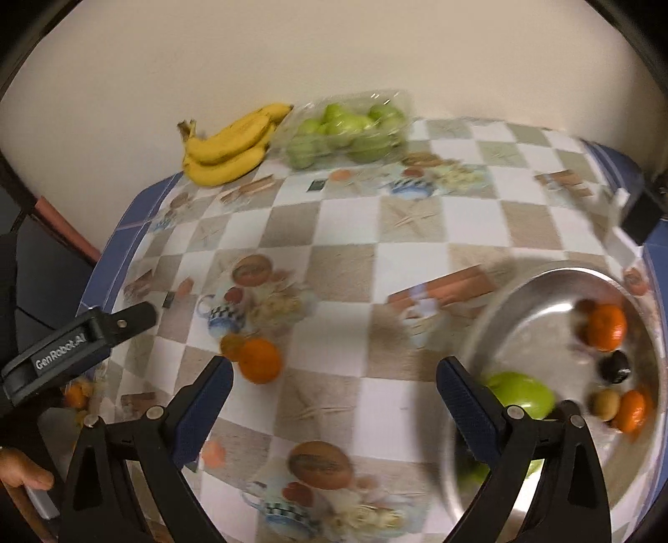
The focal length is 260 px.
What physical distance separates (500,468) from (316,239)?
24.2 cm

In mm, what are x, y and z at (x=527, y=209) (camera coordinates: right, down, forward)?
(205, -82, 203)

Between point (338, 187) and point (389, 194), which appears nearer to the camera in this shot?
point (389, 194)

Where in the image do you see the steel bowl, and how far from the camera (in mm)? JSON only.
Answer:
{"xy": [522, 300], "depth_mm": 152}

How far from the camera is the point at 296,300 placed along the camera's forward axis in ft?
0.757

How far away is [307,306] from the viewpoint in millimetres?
225

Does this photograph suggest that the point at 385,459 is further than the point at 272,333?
No

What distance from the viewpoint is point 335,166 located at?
1.020ft

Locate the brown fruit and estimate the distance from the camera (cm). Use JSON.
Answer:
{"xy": [232, 345], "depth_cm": 20.6}

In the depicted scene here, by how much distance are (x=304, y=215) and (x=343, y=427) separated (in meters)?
0.216

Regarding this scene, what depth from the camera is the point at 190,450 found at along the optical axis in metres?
0.061

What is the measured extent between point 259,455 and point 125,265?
17.34 inches

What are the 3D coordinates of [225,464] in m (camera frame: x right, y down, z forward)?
(-0.096, 0.157, 0.173)

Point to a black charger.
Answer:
[639, 212]

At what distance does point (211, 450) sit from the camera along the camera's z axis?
7.18 inches

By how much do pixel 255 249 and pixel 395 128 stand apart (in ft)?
0.708

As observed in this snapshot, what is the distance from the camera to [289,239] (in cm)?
26.8

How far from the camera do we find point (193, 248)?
0.315m

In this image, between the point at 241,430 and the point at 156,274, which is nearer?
the point at 241,430

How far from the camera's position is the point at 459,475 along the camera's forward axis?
0.112 meters
